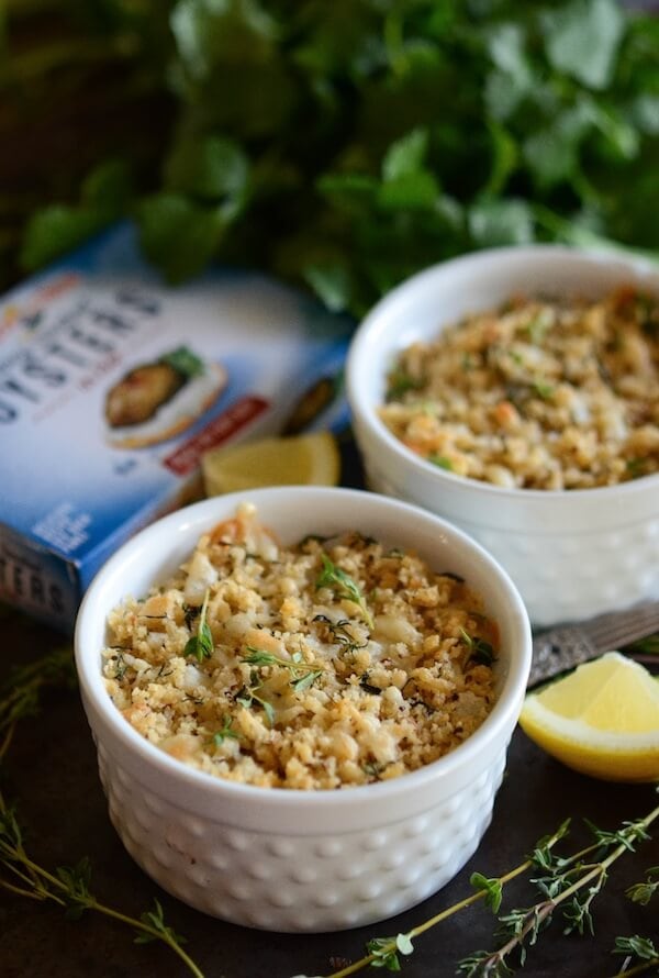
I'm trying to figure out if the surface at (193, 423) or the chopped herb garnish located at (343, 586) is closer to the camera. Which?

chopped herb garnish located at (343, 586)

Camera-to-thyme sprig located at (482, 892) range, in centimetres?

42.2

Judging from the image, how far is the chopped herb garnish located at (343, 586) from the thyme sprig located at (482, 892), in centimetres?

7.8

